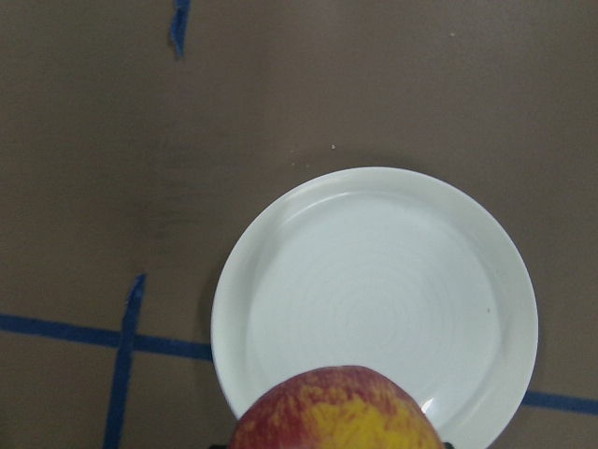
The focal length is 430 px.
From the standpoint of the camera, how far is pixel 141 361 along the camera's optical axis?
25.3 centimetres

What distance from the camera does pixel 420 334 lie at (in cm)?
26.1

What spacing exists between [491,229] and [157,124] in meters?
0.208

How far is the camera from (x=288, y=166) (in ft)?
0.860

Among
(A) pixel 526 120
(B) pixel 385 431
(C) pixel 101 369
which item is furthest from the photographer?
(A) pixel 526 120

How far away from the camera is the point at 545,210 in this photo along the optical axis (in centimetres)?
27.2

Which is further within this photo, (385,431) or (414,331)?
(414,331)

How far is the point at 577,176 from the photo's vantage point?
27.3cm

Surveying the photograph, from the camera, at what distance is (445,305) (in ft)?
0.861

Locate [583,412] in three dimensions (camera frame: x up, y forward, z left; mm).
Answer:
(-117, 273, -179)

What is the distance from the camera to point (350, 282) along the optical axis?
0.850ft

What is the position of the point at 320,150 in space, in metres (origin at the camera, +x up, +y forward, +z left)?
(0.047, 0.263, -0.012)

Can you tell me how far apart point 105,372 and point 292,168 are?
162 millimetres

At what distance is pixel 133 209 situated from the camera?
255 millimetres

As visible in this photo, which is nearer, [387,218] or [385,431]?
[385,431]

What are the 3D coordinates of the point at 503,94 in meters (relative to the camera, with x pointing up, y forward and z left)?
(0.082, 0.271, -0.127)

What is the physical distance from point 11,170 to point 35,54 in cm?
6.9

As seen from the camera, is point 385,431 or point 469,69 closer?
point 385,431

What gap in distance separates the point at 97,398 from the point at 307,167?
0.182 meters

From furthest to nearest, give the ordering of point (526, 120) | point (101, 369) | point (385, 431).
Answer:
point (526, 120)
point (101, 369)
point (385, 431)

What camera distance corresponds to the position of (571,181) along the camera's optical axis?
0.896 feet

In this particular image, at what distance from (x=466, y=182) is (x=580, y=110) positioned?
3.48 inches

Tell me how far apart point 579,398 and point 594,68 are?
0.686ft
